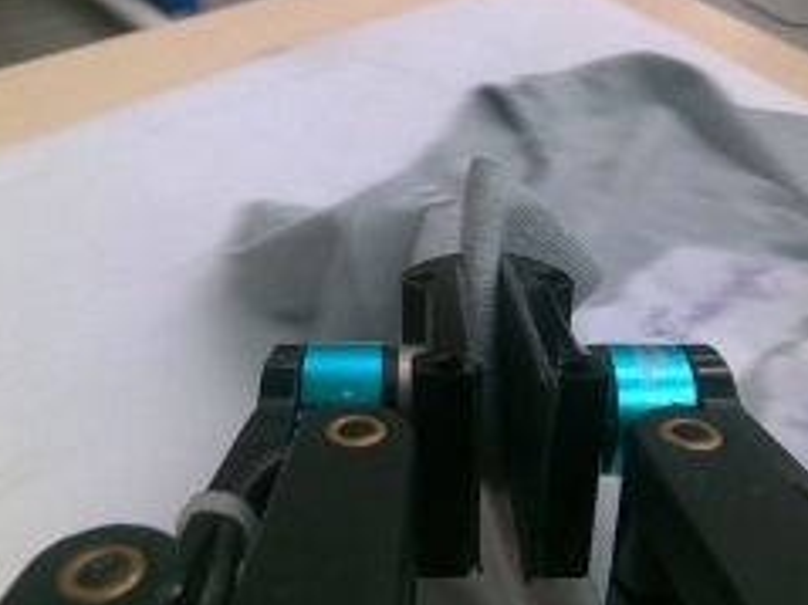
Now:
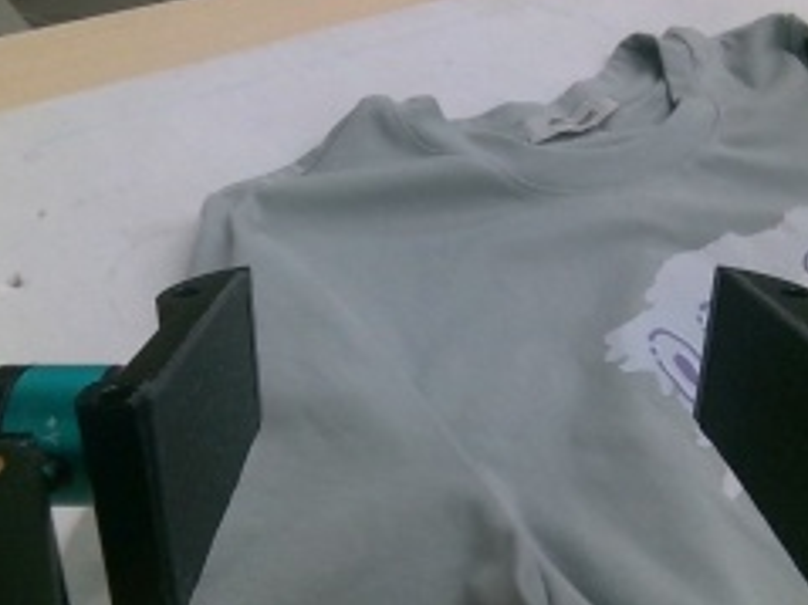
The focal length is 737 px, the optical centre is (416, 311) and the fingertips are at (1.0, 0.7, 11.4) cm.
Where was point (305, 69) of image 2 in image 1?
[112, 150]
